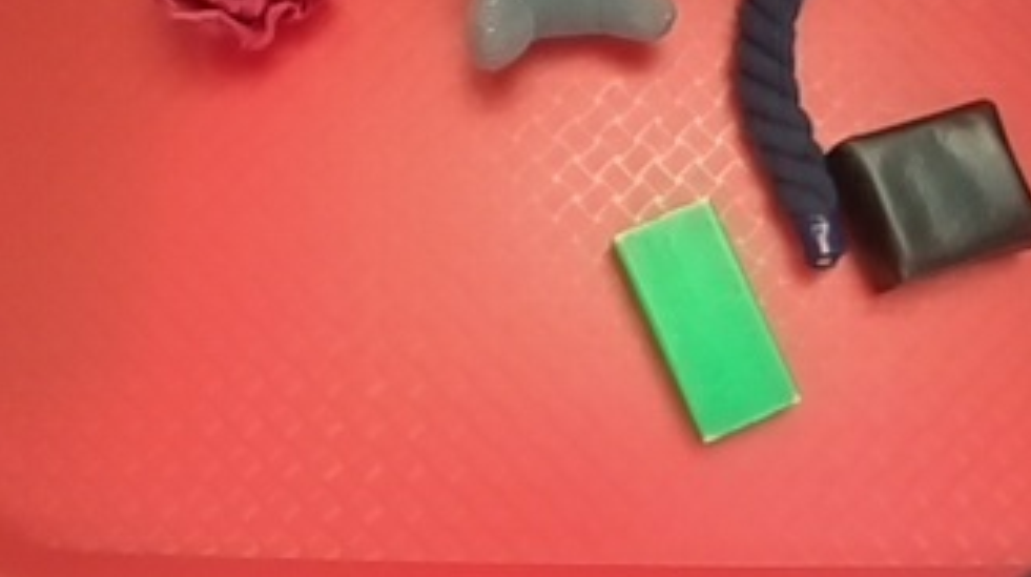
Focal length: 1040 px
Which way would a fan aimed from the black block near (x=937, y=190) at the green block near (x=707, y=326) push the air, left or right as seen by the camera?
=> left
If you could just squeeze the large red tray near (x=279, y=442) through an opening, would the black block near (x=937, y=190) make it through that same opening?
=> yes
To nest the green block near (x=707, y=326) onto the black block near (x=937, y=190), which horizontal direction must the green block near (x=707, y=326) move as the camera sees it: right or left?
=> right
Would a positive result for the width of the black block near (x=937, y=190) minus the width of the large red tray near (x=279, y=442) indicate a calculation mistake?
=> yes
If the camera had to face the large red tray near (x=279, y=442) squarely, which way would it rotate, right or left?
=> left
